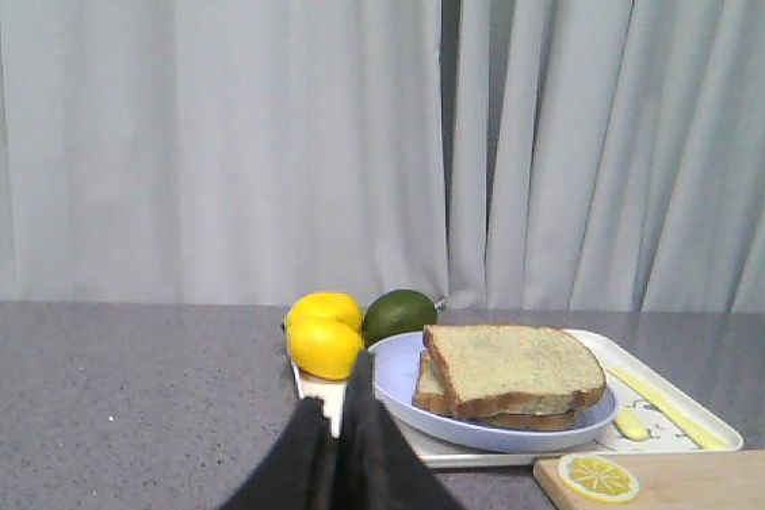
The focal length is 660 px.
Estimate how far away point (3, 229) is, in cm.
74.4
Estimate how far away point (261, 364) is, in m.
0.666
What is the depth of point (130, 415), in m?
0.554
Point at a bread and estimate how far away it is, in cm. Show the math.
Pixel: (496, 365)
Edges: (437, 372), (601, 368)
Span in the image = √((601 − 437)² + (372 − 368)²) = 164 px
Real span ≈ 14.0 cm
Distance from the camera = focal length × real span / span in the image = 660 × 14.0 / 164 = 56.3 cm
